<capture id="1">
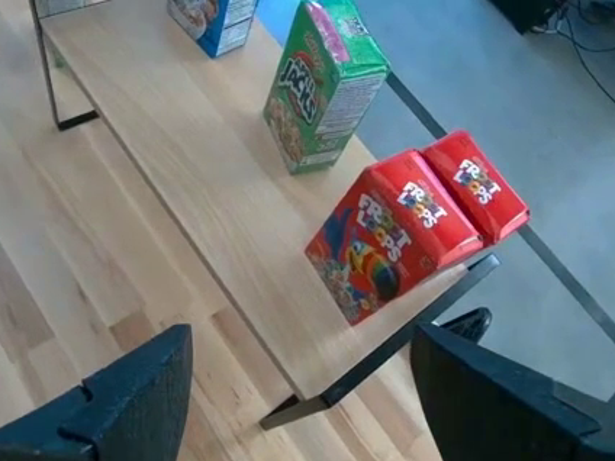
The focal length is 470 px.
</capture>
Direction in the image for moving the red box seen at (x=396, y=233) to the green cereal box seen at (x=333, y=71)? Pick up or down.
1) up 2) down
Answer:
1
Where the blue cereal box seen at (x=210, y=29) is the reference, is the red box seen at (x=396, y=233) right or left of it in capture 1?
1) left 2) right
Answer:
2
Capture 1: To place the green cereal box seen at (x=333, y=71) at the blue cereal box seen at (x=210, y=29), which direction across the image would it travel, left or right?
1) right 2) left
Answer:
2
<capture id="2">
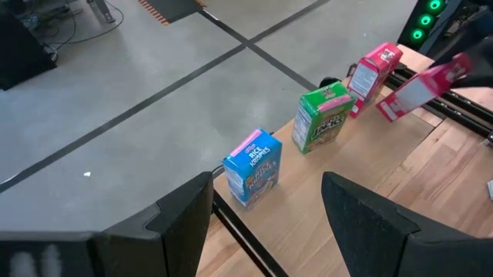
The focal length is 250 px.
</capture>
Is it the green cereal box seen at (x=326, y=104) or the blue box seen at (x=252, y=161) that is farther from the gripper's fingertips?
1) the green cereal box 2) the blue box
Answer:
1
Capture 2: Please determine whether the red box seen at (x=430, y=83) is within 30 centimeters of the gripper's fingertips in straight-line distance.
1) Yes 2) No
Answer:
2
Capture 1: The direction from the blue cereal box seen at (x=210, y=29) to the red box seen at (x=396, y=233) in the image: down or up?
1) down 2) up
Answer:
1
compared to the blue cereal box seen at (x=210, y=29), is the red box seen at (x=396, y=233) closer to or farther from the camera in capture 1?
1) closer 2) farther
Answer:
1
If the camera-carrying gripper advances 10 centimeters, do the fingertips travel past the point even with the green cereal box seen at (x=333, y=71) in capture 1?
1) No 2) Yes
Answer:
1
